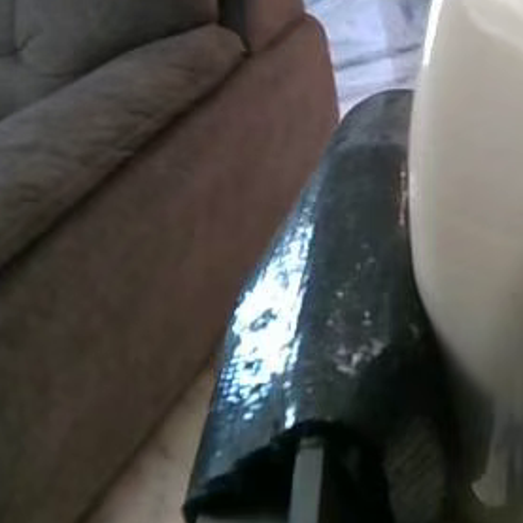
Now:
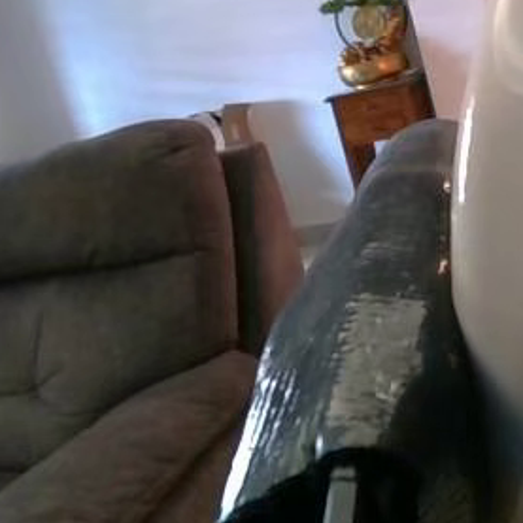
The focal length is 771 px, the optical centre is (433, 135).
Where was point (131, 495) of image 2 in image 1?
[106, 140]
